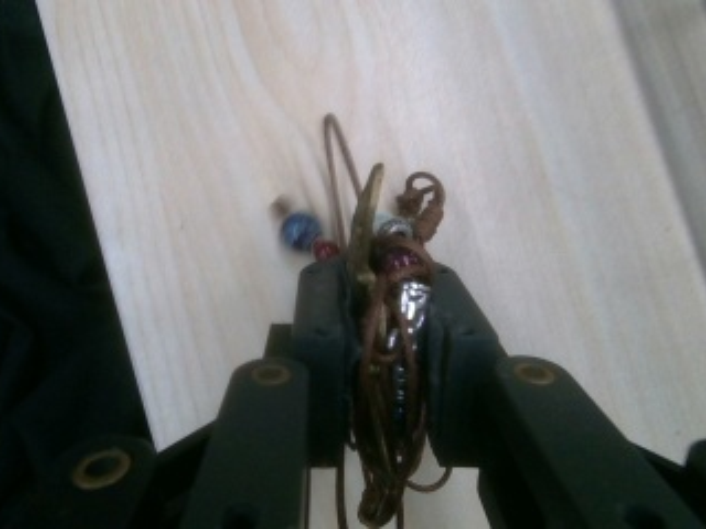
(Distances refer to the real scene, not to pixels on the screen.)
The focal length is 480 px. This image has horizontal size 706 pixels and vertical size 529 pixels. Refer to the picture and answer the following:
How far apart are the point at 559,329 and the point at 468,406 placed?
51 millimetres

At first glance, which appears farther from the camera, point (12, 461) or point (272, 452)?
point (12, 461)

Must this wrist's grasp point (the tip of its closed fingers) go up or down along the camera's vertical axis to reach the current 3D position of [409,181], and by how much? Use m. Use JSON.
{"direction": "up", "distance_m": 0.027}

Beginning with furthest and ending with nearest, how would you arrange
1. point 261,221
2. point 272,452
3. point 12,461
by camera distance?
point 12,461, point 261,221, point 272,452

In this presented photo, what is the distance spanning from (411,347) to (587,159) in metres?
0.072

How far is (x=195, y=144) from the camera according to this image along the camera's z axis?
0.117 meters

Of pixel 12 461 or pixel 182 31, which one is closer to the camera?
pixel 182 31

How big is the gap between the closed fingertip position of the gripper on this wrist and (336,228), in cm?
1.7

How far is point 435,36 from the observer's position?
120 mm

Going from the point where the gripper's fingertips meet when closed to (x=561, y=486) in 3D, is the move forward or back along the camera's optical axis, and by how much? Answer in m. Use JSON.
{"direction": "back", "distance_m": 0.062}

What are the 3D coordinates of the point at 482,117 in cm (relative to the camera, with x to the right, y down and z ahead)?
(3.1, -3.6, 11.9)

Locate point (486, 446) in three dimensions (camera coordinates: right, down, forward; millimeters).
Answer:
(20, 28, 74)

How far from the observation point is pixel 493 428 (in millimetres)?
71

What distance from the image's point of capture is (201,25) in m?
0.118

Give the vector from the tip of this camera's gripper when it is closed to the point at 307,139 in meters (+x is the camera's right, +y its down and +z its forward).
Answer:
(-0.014, -0.037, 0.005)

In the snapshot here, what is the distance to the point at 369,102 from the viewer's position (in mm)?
118

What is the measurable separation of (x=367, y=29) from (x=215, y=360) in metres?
0.090

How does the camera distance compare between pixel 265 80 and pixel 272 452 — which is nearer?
pixel 272 452

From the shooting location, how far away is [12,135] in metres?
0.208

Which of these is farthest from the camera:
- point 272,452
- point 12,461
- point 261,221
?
point 12,461

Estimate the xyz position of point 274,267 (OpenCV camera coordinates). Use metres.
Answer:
(-0.019, 0.001, 0.116)

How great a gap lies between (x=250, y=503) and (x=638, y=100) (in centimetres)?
12.6

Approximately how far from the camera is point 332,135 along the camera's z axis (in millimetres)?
118

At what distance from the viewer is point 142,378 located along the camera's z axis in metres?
0.113

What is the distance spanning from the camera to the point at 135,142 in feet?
0.381

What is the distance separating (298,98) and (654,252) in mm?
94

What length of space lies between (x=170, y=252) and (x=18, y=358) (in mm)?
132
